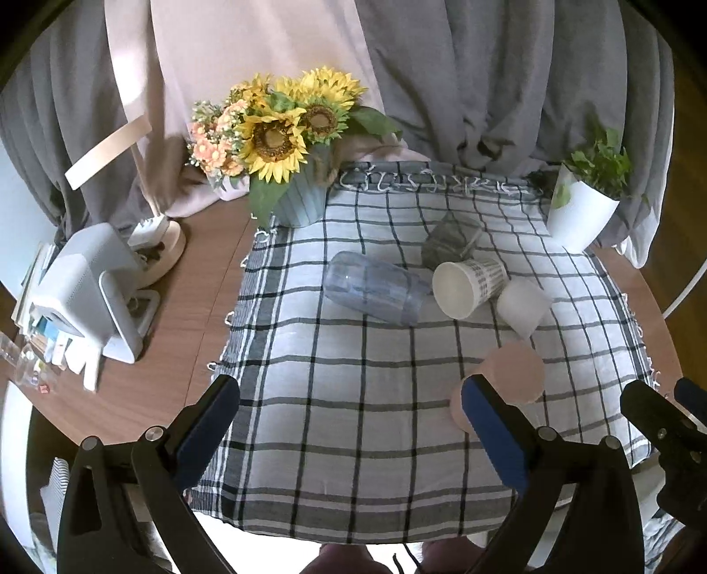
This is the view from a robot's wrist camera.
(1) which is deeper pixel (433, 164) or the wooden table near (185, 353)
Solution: Pixel (433, 164).
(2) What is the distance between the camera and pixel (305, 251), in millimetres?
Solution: 435 millimetres.
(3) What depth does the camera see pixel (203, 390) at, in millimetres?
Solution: 305 millimetres.
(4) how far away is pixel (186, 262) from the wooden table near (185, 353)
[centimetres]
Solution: 20.4 centimetres.
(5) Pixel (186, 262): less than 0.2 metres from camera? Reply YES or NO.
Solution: NO.
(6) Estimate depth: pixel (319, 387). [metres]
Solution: 0.301 metres.
